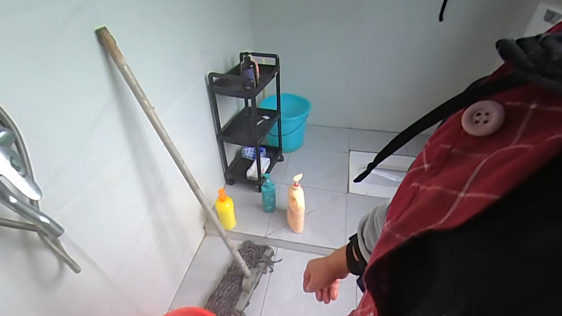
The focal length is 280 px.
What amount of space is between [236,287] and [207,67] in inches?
38.68

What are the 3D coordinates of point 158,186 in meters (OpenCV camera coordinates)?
(-0.449, 0.105, 1.037)

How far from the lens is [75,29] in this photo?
65.6 centimetres

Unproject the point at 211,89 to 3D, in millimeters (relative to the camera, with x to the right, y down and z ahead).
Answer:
(-304, -298, 1232)

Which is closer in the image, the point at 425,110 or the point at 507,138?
the point at 507,138

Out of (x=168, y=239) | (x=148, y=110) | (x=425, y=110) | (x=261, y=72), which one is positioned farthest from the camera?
(x=425, y=110)

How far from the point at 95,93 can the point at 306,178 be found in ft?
3.599

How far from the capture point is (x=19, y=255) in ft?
1.909

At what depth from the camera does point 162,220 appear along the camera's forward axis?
1.094 metres

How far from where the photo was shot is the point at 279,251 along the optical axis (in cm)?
133.9

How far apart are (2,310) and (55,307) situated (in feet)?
0.331

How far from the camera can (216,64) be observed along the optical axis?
1.320 metres

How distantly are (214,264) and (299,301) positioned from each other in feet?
1.417

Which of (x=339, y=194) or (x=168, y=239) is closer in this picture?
(x=168, y=239)

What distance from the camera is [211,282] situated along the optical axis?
4.069 ft

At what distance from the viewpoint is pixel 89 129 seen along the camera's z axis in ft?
2.676

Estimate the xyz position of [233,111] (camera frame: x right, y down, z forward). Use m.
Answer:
(-0.254, -0.252, 1.524)

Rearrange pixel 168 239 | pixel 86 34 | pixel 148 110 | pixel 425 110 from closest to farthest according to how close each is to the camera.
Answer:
pixel 86 34 < pixel 148 110 < pixel 168 239 < pixel 425 110

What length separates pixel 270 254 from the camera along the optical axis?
1.322 m

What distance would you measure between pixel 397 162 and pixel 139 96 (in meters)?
1.365

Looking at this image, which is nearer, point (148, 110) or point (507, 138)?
point (507, 138)

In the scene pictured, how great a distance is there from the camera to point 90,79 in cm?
75.2
